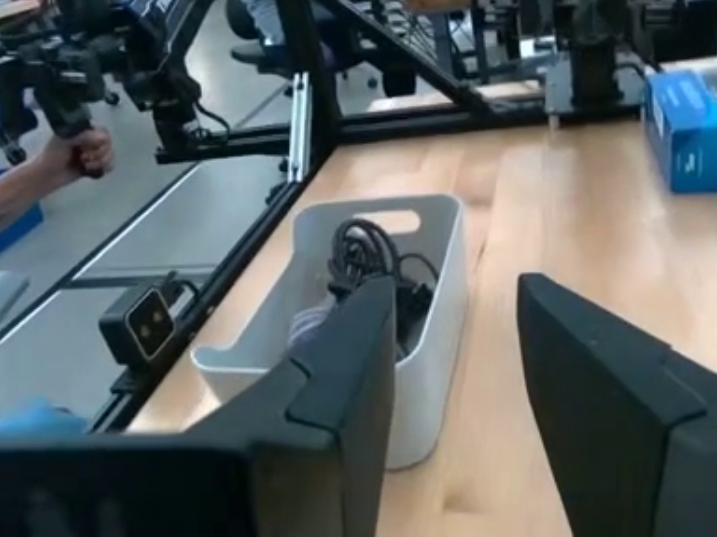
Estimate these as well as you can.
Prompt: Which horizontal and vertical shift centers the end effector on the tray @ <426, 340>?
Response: left by 0.0 cm and down by 12.8 cm

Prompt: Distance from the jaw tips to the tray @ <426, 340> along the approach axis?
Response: 18.1 cm

